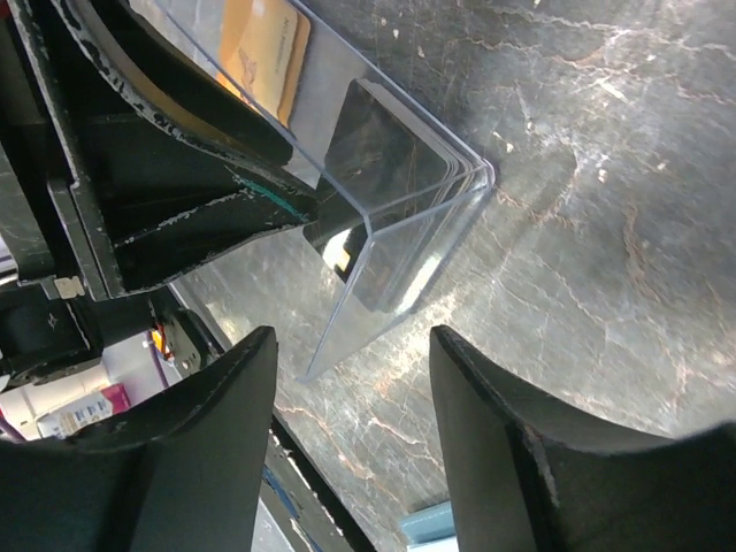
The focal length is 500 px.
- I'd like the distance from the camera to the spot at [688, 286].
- Around 5.5 in.
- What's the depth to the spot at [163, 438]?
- Around 2.6 in.
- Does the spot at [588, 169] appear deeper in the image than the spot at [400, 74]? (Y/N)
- N.
